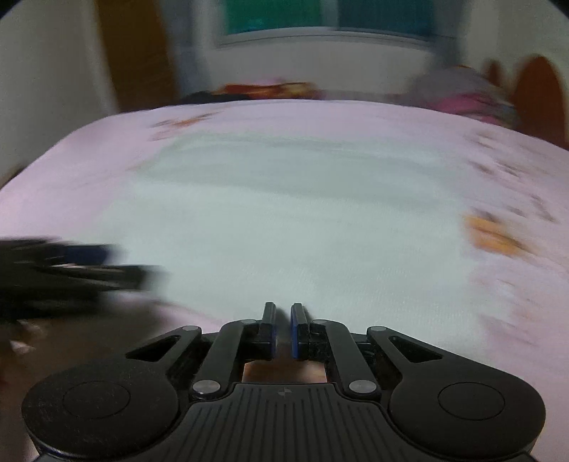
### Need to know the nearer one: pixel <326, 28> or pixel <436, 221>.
Pixel <436, 221>, it seems.

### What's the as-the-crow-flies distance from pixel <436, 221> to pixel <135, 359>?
Roughly 23.5 cm in a straight line.

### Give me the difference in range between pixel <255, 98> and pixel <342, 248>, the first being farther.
Close to 99.1 cm.

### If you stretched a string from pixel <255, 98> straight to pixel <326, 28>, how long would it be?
About 88.3 cm apart.

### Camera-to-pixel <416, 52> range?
Approximately 133.5 cm.

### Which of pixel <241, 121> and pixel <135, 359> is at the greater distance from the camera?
My answer is pixel <241, 121>.

